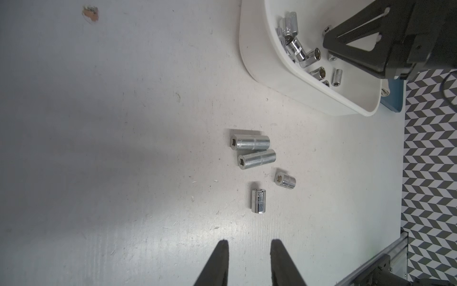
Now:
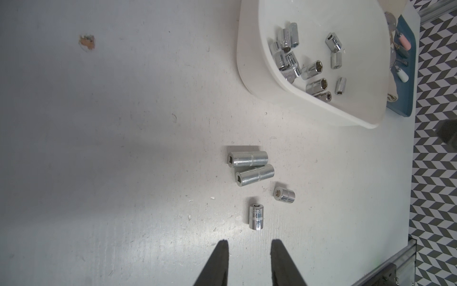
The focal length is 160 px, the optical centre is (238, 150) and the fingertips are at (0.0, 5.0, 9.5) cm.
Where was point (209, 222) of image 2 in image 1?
[212, 205]
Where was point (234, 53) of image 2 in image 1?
[236, 37]
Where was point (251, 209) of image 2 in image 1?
[254, 192]
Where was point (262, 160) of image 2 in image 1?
[264, 144]
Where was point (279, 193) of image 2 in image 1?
[280, 178]
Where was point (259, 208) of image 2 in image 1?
[261, 192]
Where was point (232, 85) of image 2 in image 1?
[234, 69]
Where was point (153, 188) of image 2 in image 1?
[157, 167]
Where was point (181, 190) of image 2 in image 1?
[185, 170]
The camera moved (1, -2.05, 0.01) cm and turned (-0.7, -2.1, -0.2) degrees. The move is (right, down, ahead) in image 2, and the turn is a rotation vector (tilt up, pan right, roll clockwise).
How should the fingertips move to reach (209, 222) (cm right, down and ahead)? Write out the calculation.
Match in image 1: (212, 205)
Lens distortion: small, but non-square pixels can throw off triangulation
Estimated depth ≈ 17.7 cm
Right of the camera ≈ -3.2 cm
Down from the camera ≈ 7.4 cm
From the fingertips = (right, down, depth) − fingertips = (-3.2, 7.4, 17.7) − (0.0, 5.0, 9.5) = (-3.2, 2.4, 8.2) cm
Between the fingers? no
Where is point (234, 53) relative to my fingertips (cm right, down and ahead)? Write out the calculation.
Match in image 1: (236, 37)
Lens distortion: small, but non-square pixels can throw off triangulation
Estimated depth ≈ 18.7 cm
Right of the camera ≈ -0.5 cm
Down from the camera ≈ -10.7 cm
From the fingertips = (right, down, depth) − fingertips = (-0.5, -10.7, 18.7) − (0.0, 5.0, 9.5) = (-0.5, -15.7, 9.2) cm
Between the fingers? no
